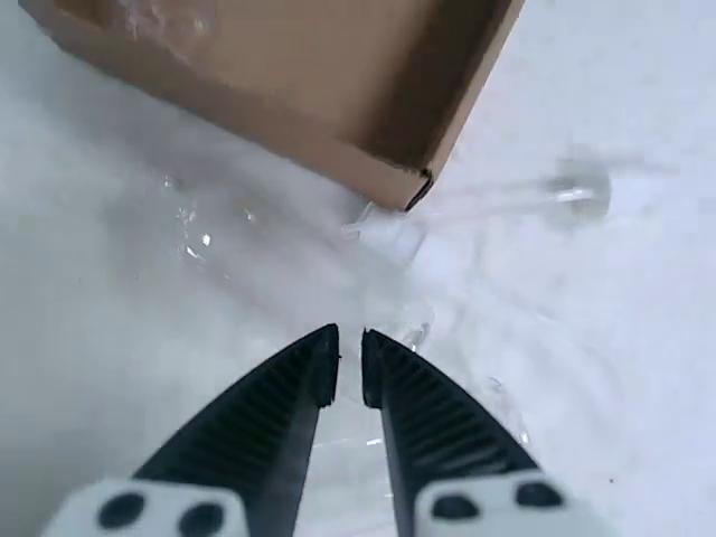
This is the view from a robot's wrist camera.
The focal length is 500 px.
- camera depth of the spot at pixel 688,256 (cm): 24.0
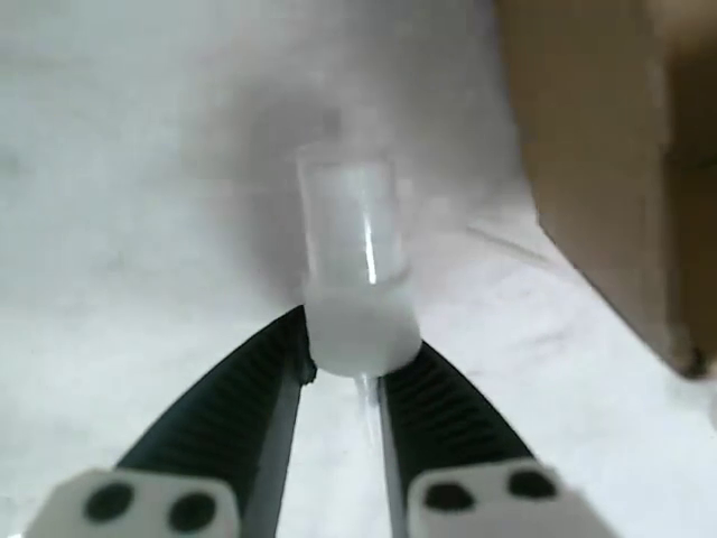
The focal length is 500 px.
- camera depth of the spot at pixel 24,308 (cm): 13.5
